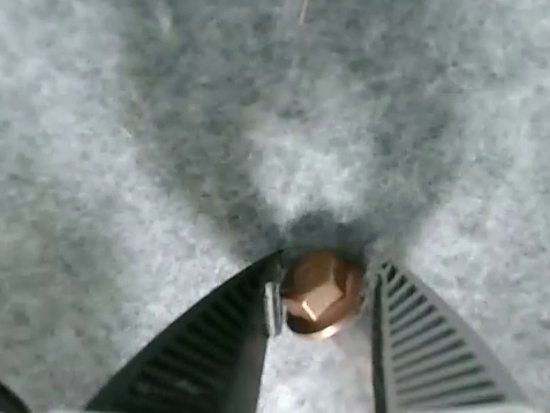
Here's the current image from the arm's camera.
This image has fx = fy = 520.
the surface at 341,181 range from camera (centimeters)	10.8
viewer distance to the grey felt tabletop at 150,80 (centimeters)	10.1
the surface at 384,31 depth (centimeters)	9.5
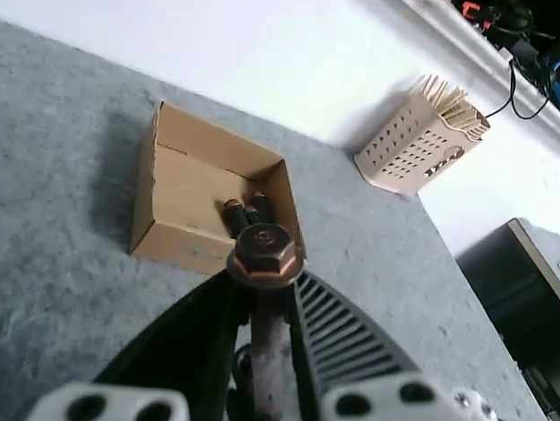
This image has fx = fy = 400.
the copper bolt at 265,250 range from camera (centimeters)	10.8
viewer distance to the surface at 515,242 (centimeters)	122.5
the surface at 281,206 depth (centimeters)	44.9
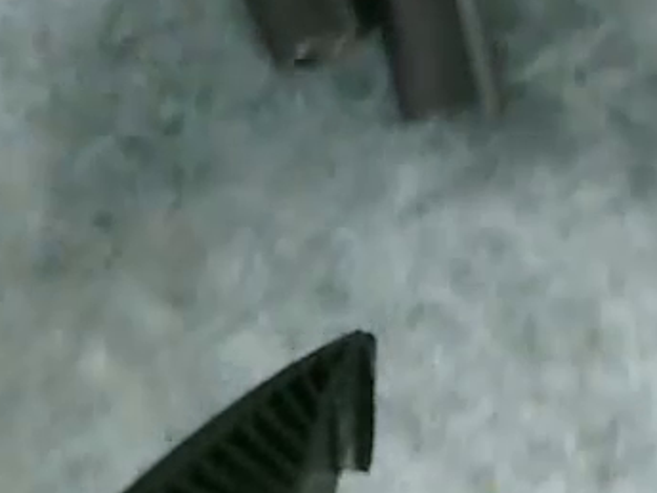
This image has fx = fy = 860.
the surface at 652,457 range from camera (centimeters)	15.0
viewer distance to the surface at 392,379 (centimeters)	14.9
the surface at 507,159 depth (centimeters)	14.5
